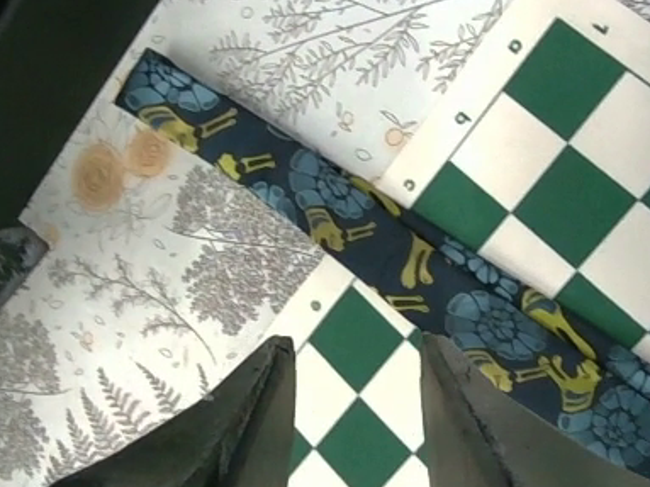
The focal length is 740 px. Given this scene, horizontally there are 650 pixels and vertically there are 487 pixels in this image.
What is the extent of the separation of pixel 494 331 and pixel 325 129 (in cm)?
12.8

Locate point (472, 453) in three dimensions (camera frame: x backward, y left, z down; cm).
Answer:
(-8.6, -1.8, 2.5)

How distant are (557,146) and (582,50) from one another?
40mm

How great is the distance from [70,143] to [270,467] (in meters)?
0.370

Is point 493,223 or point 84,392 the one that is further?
point 84,392

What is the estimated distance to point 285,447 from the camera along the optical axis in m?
0.135

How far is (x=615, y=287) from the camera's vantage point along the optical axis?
0.952 feet

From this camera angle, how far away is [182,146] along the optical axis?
1.209ft

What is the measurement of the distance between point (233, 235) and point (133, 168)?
78 millimetres

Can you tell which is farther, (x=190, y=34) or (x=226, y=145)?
(x=190, y=34)

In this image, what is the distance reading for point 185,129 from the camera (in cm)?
36.8

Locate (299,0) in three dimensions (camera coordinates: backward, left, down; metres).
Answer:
(-0.366, 0.012, -0.119)

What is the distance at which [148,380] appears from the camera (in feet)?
1.343

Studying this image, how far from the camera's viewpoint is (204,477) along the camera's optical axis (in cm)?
8.0

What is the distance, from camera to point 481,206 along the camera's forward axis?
12.51 inches

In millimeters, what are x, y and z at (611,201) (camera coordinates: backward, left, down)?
(-291, -116, -17)

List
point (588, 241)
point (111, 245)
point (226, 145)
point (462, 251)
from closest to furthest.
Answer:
point (588, 241), point (462, 251), point (226, 145), point (111, 245)

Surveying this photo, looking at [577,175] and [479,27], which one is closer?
[577,175]

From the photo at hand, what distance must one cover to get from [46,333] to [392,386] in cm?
22.9

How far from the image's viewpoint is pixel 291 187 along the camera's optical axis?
35.0 cm

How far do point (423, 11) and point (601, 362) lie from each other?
173 millimetres

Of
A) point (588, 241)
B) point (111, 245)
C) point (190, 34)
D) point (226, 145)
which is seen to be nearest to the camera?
point (588, 241)

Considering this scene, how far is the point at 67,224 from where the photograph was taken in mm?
442
